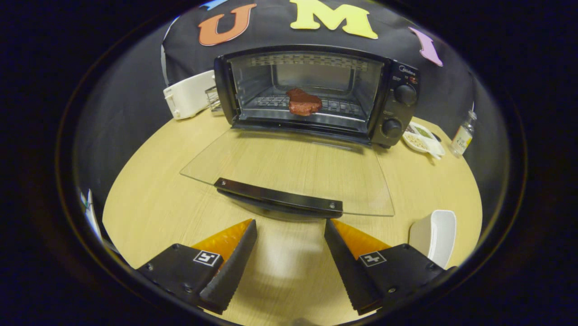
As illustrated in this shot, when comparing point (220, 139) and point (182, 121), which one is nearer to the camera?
point (220, 139)

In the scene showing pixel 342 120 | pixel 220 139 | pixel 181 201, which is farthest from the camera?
pixel 220 139

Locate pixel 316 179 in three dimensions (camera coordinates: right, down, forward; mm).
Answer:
(33, 23, 203)

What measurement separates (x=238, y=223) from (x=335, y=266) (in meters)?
0.114

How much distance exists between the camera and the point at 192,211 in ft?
0.517

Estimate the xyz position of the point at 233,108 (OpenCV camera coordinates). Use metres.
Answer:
(-0.116, -0.128, 0.250)

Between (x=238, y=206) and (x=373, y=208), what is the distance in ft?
0.580

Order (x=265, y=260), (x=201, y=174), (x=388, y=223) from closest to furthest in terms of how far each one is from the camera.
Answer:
(x=265, y=260), (x=388, y=223), (x=201, y=174)

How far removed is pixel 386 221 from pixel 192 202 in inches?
10.70

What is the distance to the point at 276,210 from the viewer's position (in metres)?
0.139

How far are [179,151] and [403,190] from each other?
0.457 meters

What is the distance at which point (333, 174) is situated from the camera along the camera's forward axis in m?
0.211

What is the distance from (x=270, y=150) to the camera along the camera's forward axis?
25.3 cm

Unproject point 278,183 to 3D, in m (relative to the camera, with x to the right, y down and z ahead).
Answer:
(-0.020, 0.029, 0.198)

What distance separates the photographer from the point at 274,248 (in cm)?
13.0

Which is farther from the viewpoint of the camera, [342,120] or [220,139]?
[220,139]

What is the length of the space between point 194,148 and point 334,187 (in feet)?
0.975

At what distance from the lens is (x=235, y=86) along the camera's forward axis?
222 mm

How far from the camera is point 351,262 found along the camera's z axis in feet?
0.221

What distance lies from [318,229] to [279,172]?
10.8 centimetres

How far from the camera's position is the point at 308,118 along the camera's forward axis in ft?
0.849

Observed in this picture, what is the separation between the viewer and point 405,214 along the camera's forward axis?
148 millimetres
